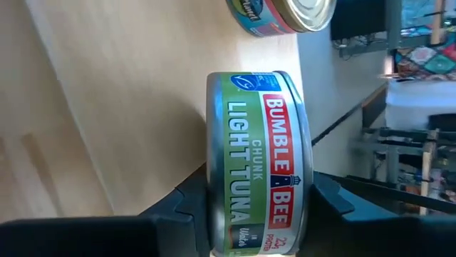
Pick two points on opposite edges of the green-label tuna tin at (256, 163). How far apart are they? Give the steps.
Actual size ~ 3.4 cm
Opposite edges: (206, 164), (311, 163)
Apparent size = sqrt((311 - 206)**2 + (164 - 163)**2) = 105 px
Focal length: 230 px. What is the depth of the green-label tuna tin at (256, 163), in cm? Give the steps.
Distance from the camera = focal length * actual size / apparent size = 230 * 3.4 / 105 = 7.4 cm
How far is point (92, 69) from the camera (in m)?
0.100
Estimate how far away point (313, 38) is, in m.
2.198
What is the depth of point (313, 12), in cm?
15.0
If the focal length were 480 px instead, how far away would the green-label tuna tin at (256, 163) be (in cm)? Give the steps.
Distance from the camera = focal length * actual size / apparent size = 480 * 3.4 / 105 = 15.5 cm
